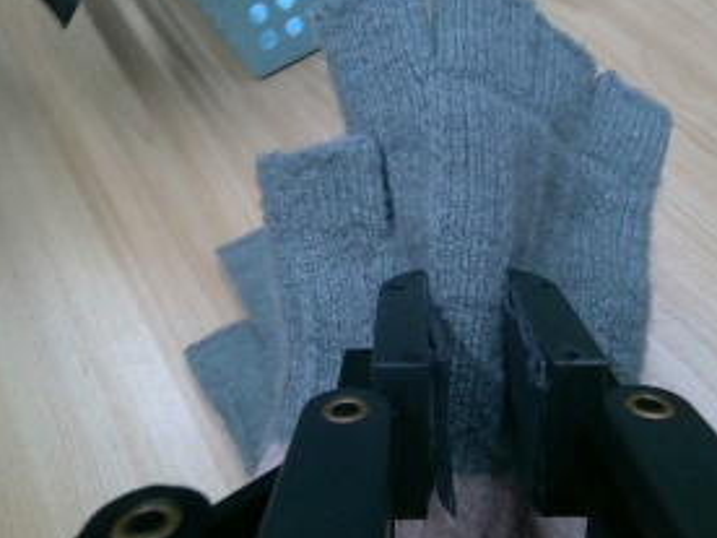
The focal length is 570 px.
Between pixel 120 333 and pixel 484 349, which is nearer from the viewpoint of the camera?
pixel 484 349

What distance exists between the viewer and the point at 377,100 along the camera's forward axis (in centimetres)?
13.0

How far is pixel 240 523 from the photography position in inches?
2.58

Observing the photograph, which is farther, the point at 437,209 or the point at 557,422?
the point at 437,209

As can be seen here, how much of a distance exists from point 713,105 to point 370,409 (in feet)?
0.887

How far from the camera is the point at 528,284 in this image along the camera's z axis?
95 mm

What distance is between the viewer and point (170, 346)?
241 millimetres

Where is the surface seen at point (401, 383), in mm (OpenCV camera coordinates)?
(6, 15, 74)

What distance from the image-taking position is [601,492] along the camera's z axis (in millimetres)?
71

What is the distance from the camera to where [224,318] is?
0.797 feet

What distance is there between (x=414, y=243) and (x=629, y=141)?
8.0 centimetres

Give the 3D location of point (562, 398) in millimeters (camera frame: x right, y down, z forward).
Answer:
(27, 17, 72)

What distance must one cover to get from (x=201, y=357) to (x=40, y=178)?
0.472 feet

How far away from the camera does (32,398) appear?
0.240 m

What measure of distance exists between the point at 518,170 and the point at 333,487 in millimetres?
77

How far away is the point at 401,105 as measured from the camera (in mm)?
127

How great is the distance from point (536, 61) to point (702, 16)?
221mm

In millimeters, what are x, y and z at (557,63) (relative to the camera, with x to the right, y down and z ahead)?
(49, -51, 136)

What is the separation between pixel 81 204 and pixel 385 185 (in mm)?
212

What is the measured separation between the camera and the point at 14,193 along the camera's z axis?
29.5 cm

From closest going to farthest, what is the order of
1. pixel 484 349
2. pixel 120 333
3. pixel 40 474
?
pixel 484 349 < pixel 40 474 < pixel 120 333

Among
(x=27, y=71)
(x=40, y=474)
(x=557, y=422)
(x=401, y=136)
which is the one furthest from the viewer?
(x=27, y=71)

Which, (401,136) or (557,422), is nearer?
(557,422)
